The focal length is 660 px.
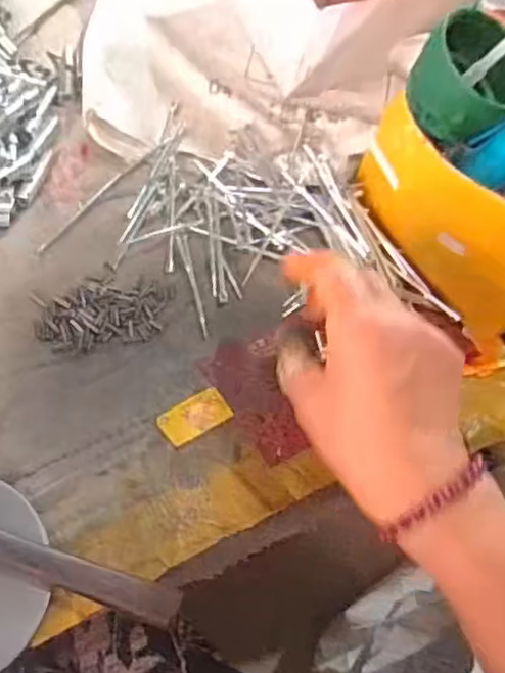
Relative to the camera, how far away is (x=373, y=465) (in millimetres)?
342

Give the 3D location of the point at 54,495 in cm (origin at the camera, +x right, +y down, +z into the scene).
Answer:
(-11.9, 9.7, 37.7)

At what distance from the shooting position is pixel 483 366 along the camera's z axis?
48.4 cm

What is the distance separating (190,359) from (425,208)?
174mm

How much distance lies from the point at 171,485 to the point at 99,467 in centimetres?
4.6

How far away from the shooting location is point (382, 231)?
20.53 inches

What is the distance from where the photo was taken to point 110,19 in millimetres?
583

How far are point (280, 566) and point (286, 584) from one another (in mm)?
27

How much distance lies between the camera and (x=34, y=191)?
0.491m

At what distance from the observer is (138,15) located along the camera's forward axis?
59.8cm

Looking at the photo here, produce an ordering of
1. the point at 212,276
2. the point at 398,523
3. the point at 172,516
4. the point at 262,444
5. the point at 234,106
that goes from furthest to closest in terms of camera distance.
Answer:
the point at 234,106 → the point at 212,276 → the point at 262,444 → the point at 172,516 → the point at 398,523

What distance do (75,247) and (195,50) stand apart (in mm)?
215

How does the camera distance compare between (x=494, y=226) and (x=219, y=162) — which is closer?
(x=494, y=226)

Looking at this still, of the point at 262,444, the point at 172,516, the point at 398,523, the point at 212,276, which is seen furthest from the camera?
the point at 212,276

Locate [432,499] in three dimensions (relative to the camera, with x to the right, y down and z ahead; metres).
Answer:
(0.082, 0.080, 0.327)

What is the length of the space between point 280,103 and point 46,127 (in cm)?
18.3

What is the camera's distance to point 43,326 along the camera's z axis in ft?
1.435

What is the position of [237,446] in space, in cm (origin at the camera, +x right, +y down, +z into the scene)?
(-1.1, 7.1, 41.8)

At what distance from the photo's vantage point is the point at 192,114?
1.836 feet

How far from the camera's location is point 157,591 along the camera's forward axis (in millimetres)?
340

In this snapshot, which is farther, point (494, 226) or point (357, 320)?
point (494, 226)

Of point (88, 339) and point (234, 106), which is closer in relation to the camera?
point (88, 339)

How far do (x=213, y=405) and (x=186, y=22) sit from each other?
0.353m
